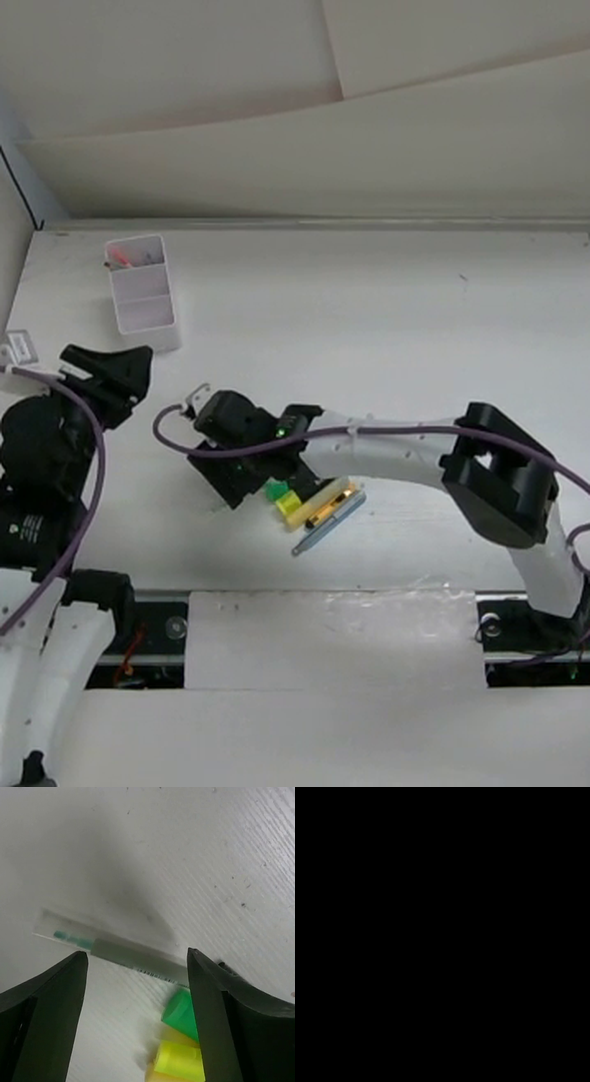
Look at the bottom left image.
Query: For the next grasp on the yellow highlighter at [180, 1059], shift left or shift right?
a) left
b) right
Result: b
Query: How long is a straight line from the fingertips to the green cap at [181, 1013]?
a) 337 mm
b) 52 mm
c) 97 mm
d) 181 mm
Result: b
